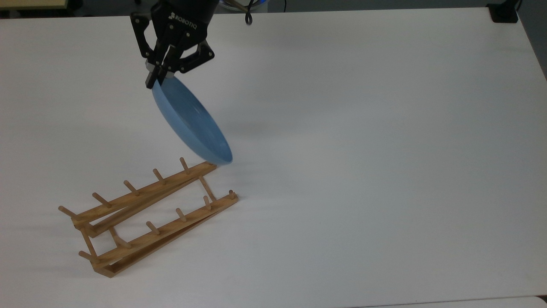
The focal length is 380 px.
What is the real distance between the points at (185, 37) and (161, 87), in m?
0.09
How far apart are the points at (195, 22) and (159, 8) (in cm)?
5.2
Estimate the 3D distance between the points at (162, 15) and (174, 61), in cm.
6.6
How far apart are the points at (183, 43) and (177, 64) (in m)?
0.04
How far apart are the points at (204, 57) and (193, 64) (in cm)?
1.9
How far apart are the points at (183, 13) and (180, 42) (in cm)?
4.8
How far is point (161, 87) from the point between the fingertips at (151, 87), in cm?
1.6
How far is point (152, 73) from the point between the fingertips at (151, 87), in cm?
2.6
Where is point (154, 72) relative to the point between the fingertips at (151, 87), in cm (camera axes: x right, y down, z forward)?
1.1, -2.0, -2.1
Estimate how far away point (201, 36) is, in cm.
56.3
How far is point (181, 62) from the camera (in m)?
0.59
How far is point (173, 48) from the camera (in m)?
0.57
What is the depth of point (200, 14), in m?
0.52
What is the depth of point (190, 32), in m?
0.55
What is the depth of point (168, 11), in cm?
52.8
